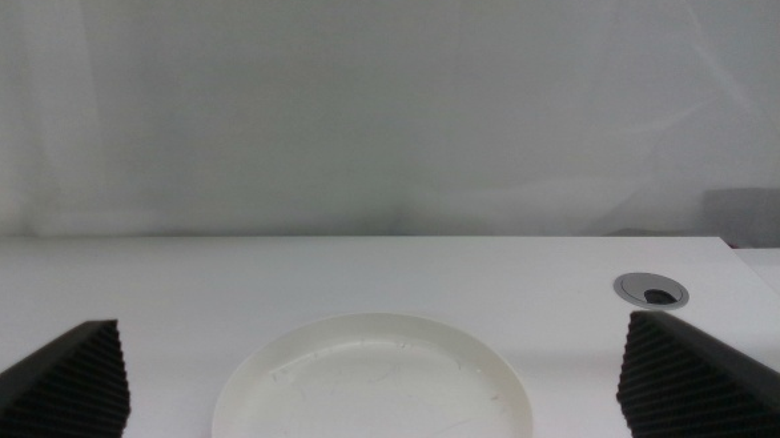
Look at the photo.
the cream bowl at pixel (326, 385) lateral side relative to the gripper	left
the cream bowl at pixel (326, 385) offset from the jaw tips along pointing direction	23 cm
